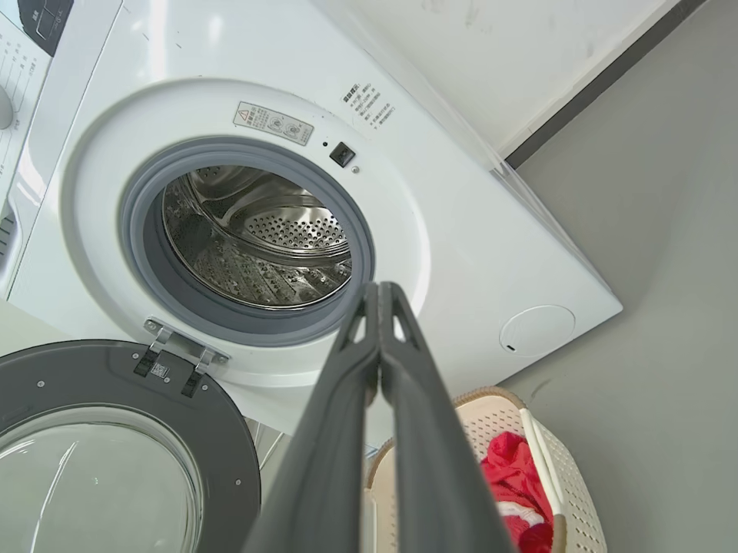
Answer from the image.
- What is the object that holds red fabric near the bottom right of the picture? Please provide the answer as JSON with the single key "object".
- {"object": "basket"}
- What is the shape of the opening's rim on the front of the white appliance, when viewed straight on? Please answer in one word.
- Circular
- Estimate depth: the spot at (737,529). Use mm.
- It's roughly 355 millimetres from the lens.
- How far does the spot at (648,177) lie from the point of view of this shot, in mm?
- It's 672 millimetres away.
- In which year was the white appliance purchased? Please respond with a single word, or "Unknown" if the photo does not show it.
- Unknown
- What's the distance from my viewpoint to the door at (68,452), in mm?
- The depth is 476 millimetres.
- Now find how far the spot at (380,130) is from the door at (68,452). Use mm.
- About 557 millimetres, straight-line.
